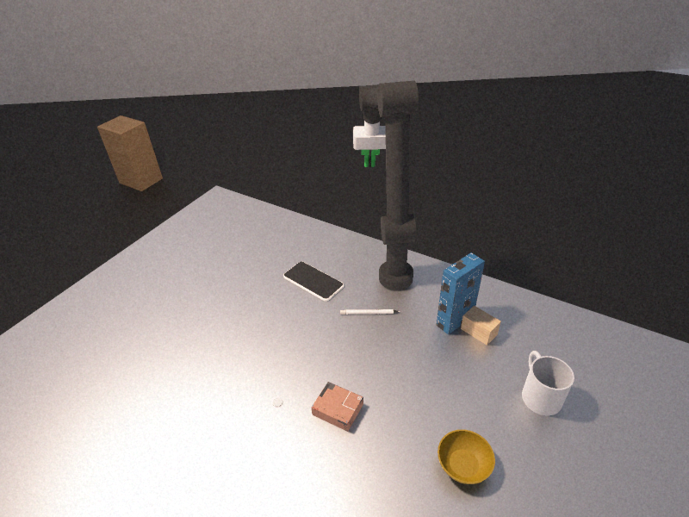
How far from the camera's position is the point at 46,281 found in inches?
96.69

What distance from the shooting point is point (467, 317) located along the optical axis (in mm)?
1109

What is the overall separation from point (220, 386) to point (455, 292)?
54.9 centimetres

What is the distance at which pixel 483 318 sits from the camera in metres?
1.105

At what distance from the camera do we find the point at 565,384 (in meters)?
0.965

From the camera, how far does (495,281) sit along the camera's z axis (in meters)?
1.262

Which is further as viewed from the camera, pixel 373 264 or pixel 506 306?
pixel 373 264

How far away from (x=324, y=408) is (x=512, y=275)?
1.657m

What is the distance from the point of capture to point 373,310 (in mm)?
1185

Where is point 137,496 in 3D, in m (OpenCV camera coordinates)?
(-0.375, 0.432, 0.873)

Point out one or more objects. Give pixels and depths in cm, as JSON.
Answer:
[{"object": "block", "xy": [481, 325], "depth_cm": 109.0}, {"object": "phone", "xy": [313, 281], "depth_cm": 127.6}, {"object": "box", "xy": [338, 406], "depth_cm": 96.6}]

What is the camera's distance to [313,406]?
0.968 metres

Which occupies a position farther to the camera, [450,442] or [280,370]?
[280,370]

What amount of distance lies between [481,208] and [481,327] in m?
1.828

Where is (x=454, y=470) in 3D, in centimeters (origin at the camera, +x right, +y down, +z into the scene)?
(20.1, 38.9, 88.3)

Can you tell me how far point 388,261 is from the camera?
1.221 m

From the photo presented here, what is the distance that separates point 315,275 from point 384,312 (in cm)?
22.6

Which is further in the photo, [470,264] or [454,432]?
[470,264]
